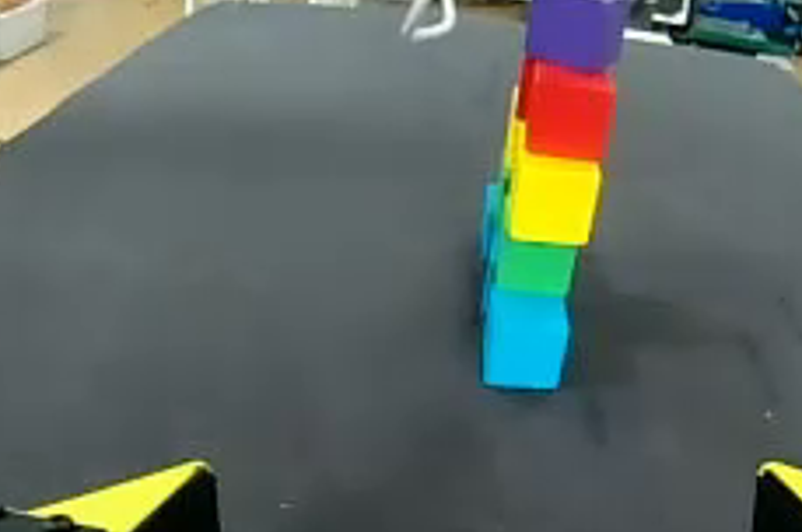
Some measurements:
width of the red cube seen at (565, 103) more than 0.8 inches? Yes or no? Yes.
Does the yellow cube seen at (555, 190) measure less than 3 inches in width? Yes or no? Yes.
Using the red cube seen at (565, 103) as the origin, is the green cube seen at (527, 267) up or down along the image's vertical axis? Down.
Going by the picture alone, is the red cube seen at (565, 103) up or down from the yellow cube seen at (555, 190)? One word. Up.
